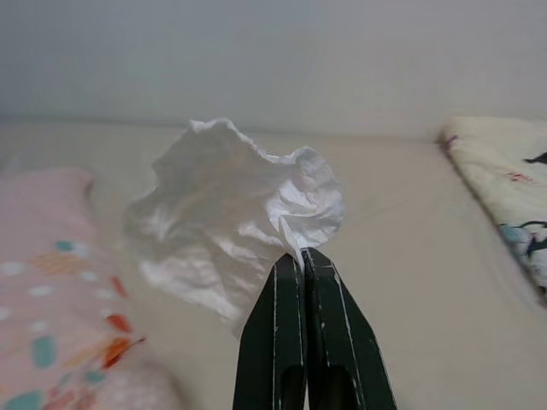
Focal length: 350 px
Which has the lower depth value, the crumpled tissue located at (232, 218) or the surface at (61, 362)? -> The closer one is the crumpled tissue located at (232, 218).
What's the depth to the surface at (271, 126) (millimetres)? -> Roughly 908mm from the viewpoint.
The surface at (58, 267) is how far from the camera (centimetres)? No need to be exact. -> Looks like 41cm.
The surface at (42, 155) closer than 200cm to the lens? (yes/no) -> yes
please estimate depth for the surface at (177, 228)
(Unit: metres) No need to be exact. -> Its depth is about 0.14m.
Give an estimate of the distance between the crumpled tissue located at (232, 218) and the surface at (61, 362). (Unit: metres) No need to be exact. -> About 0.28m, straight-line.
